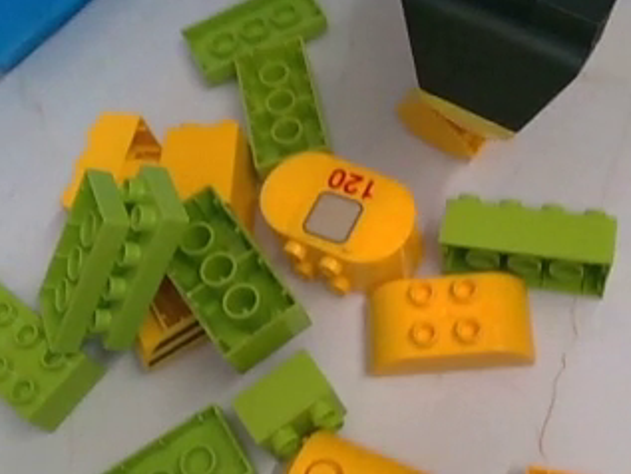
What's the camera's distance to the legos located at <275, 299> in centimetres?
28.5 cm
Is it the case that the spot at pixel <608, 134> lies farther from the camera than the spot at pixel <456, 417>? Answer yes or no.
yes
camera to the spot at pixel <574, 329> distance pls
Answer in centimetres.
29.0 cm
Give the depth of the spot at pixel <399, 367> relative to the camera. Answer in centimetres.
28.7 cm
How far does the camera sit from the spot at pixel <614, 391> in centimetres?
27.5 cm
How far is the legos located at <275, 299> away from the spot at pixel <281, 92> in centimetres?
10.5 cm
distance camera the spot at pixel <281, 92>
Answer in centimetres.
34.7 cm
